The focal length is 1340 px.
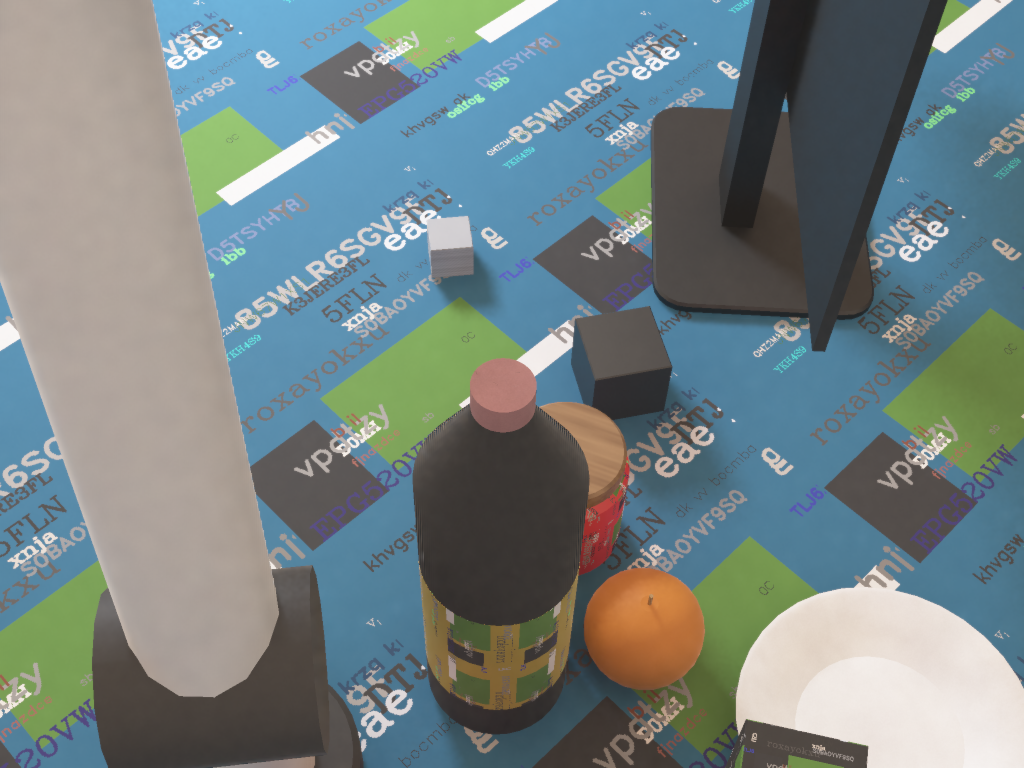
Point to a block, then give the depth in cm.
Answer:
(621, 363), 92.5 cm

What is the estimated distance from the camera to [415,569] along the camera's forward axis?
0.892 meters

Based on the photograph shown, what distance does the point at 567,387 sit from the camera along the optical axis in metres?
0.981

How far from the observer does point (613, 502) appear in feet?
2.725

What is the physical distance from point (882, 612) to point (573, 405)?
241 millimetres

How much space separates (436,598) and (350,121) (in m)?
0.555

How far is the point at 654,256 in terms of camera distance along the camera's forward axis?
104.4cm

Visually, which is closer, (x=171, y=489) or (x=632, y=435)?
(x=171, y=489)

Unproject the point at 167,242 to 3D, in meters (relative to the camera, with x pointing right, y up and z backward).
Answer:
(-0.119, 0.049, -0.461)

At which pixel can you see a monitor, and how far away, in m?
(837,163), 0.776 m

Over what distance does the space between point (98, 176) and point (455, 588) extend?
321mm

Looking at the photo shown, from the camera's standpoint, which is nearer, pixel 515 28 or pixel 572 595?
pixel 572 595

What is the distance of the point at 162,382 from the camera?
493 mm

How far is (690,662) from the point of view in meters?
0.813

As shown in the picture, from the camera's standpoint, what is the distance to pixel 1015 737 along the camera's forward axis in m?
0.814

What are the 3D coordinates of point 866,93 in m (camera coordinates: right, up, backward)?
(0.190, 0.155, -0.715)

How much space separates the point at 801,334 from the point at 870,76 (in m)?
0.331

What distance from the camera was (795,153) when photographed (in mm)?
907

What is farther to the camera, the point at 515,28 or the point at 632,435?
the point at 515,28
